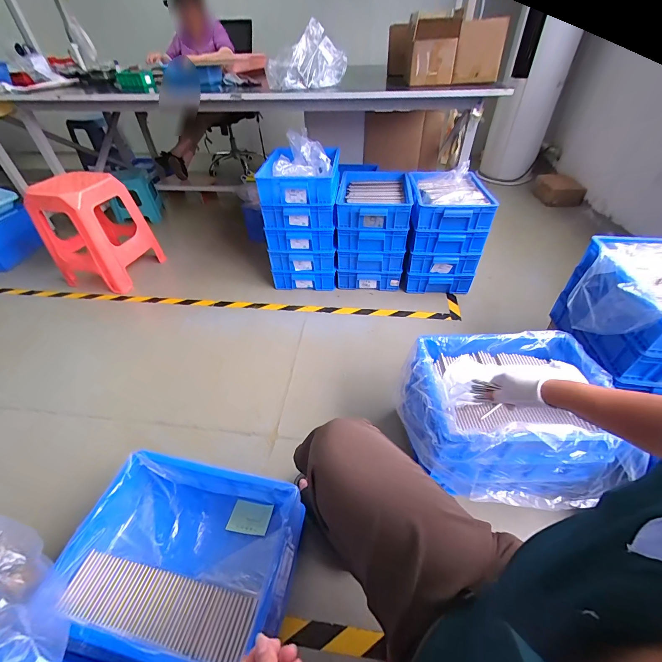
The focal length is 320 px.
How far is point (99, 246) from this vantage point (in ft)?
4.55

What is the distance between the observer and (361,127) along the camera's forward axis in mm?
1543

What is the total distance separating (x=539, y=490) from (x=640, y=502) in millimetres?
534

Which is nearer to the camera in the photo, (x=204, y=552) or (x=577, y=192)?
(x=204, y=552)

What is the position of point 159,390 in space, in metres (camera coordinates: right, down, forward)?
(-0.540, 0.186, 1.004)

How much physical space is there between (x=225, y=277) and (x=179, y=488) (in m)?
1.13

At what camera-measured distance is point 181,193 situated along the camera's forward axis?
2.15m

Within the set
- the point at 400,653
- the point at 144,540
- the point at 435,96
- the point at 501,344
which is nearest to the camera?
the point at 400,653

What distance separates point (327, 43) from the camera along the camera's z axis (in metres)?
1.14

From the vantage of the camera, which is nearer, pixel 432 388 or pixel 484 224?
pixel 432 388

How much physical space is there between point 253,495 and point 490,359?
677 mm

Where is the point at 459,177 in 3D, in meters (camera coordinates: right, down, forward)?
(0.562, -0.670, 1.399)

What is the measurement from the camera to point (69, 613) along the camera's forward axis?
0.55 m

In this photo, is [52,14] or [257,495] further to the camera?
[52,14]

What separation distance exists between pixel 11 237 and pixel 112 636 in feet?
6.14

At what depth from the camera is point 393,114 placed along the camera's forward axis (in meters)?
1.57

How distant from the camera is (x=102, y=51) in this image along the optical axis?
1.98 m

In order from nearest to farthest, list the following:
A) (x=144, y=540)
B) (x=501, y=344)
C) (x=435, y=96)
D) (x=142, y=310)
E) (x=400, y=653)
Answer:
(x=400, y=653), (x=144, y=540), (x=501, y=344), (x=435, y=96), (x=142, y=310)

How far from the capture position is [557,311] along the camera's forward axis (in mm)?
1088

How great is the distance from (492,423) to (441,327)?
2.109ft

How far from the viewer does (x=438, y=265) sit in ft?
4.46

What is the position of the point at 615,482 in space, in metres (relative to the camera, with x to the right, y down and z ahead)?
(0.583, 0.311, 0.656)

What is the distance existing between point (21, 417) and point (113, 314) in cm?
47.5
